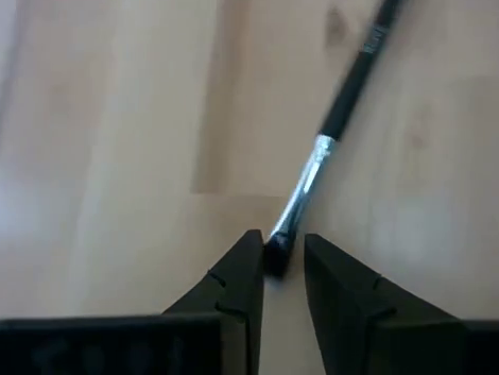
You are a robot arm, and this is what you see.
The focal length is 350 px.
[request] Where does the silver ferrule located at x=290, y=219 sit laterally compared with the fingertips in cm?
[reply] Right 0.1 centimetres.
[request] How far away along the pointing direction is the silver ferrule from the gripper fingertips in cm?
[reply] About 0.9 centimetres.
